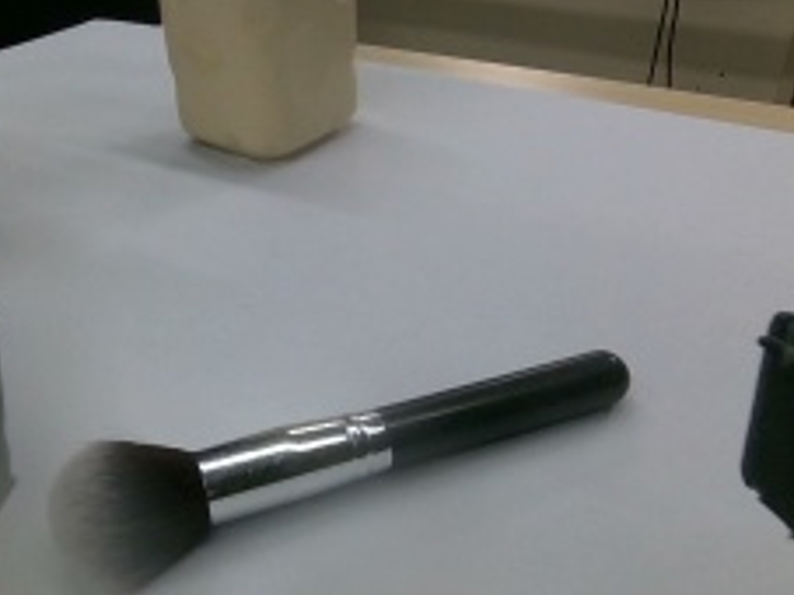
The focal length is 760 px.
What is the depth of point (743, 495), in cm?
19.4
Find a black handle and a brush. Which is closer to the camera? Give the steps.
Black handle: at (445, 421), depth ≈ 20.8 cm
Brush: at (141, 495), depth ≈ 18.2 cm
Depths: 18.2 < 20.8
Answer: brush
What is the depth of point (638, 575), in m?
0.18
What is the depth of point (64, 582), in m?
0.19
